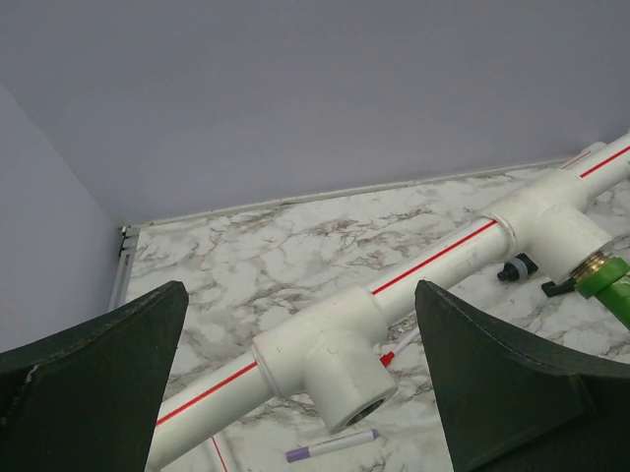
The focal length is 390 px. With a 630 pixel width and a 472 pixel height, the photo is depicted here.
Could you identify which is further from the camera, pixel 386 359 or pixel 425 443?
pixel 386 359

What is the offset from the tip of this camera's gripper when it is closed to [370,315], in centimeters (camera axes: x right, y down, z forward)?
(3.2, 1.7, 3.9)

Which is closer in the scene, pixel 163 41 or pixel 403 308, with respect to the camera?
pixel 403 308

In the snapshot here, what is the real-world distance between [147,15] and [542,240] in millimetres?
547

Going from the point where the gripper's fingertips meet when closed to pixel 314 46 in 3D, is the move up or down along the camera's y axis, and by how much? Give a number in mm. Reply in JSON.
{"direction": "up", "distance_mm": 305}

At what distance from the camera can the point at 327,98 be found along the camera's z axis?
63.7 cm

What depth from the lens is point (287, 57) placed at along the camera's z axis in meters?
0.57

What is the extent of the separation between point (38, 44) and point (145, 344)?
598 mm

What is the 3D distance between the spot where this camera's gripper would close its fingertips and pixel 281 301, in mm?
509

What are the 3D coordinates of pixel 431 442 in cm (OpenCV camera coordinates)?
(14.7, 26.3, 49.6)

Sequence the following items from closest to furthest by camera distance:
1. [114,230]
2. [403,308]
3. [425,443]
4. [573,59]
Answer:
1. [403,308]
2. [425,443]
3. [573,59]
4. [114,230]

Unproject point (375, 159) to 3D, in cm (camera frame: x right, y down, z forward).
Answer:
(11.2, -15.8, 75.3)

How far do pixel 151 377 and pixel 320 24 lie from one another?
0.55m

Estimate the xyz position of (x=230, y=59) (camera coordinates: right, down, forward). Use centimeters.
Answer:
(-12.9, -26.8, 56.6)

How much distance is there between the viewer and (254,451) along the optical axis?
0.51m

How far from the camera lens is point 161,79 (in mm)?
576

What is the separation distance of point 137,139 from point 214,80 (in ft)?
0.58

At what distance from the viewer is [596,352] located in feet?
1.80

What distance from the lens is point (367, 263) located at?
2.230ft

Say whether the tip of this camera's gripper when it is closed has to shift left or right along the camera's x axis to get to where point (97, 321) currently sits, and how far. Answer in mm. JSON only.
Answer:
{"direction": "left", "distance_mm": 52}

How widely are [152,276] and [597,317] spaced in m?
0.74

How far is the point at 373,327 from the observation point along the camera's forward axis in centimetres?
18.7

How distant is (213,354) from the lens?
0.60 meters

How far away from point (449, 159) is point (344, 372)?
27.36 inches

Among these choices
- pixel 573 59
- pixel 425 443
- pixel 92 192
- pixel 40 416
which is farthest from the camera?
pixel 92 192

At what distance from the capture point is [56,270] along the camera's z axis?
1.966ft

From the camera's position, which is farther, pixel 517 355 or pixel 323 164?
pixel 323 164
